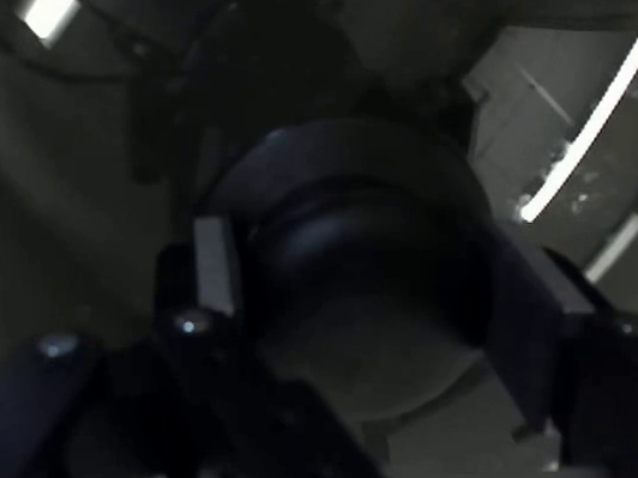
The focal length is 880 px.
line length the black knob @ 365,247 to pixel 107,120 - 15.7 centimetres
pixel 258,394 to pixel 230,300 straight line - 3.3 centimetres
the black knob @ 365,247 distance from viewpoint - 15.1 centimetres
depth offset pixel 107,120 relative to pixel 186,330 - 15.9 centimetres
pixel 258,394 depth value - 10.4 centimetres
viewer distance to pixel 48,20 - 26.7 centimetres
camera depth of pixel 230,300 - 13.5 centimetres
